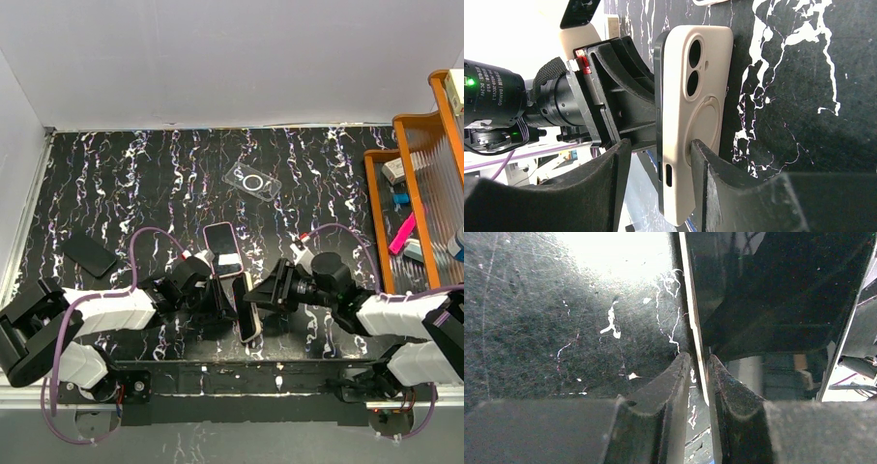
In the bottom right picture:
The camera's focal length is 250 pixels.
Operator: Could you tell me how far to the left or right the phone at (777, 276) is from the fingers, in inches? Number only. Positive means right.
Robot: 1.5
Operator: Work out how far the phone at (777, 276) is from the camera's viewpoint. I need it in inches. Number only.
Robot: 4.6
